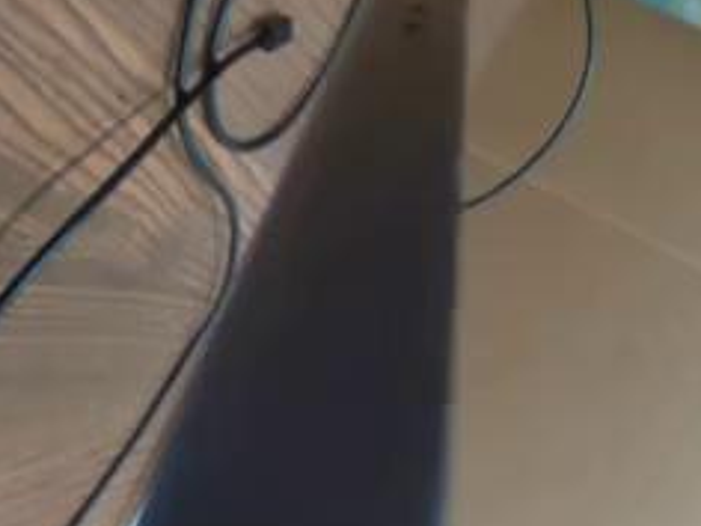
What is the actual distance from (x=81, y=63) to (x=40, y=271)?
0.083 m

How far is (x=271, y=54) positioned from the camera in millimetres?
444

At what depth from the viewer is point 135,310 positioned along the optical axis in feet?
1.461

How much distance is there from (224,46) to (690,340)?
0.657 metres

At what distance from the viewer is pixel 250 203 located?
518 mm

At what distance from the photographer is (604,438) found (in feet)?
2.987

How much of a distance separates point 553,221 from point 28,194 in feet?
2.275

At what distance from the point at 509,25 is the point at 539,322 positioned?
0.964ft

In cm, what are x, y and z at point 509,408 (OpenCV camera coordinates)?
(15.4, 14.0, 92.7)

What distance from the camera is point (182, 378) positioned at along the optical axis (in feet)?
1.843

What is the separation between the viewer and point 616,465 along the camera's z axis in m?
0.906

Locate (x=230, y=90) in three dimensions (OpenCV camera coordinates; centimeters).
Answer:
(-5.2, -7.4, 42.0)

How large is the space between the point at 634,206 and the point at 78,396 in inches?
25.24

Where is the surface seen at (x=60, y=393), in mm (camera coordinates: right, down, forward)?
(-124, 56, 418)

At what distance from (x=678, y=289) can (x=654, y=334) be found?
4.8cm

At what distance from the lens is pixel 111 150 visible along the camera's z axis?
350 mm

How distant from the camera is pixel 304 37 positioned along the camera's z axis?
0.468m

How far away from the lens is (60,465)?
0.459m
